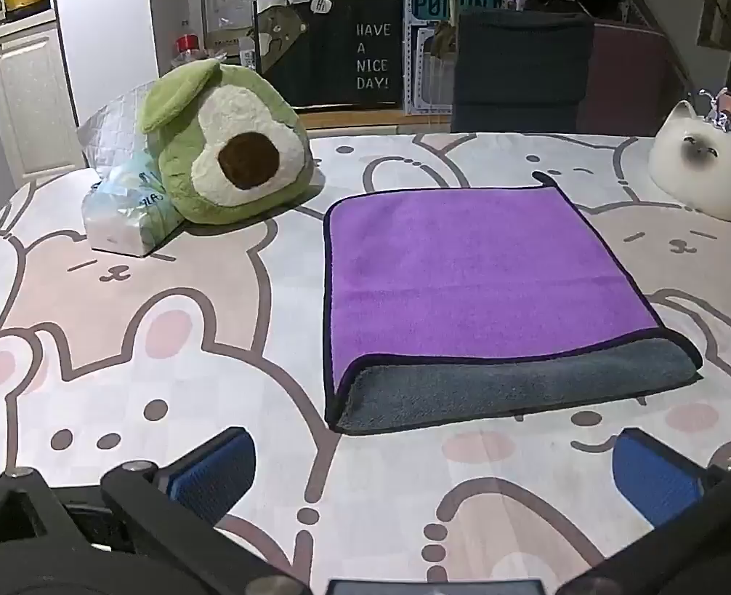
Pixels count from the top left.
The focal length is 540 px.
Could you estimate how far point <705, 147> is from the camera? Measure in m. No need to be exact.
0.56

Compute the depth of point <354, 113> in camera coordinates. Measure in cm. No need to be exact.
225

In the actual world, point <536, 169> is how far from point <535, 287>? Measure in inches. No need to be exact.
11

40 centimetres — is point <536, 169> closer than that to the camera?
No

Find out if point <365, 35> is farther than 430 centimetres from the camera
No

